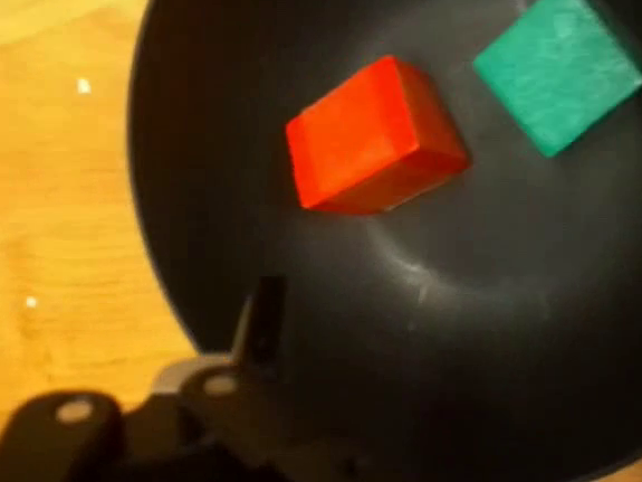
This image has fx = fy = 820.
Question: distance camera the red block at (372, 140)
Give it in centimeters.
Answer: The red block at (372, 140) sits about 22.8cm away.

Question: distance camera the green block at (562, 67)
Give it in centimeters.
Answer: The green block at (562, 67) sits about 22.1cm away.

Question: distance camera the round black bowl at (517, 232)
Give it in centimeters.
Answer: The round black bowl at (517, 232) sits about 25.4cm away.

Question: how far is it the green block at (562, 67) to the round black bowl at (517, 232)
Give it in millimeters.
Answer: Estimated: 55mm.

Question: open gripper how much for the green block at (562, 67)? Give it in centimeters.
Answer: That'd be about 3.4cm.

